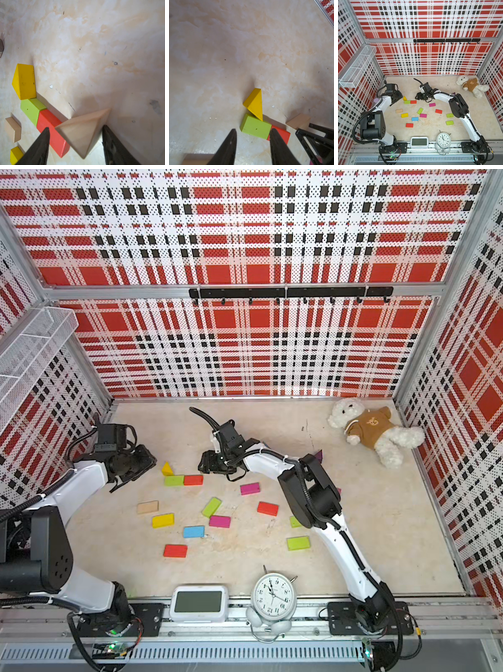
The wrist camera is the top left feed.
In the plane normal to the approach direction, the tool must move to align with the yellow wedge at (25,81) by 8.6 centimeters left and 1.6 centimeters up.
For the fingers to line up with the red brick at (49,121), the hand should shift 3.4 centimeters left.
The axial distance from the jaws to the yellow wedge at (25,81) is 7.9 centimeters.
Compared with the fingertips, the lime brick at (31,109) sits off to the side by 7.3 centimeters left.
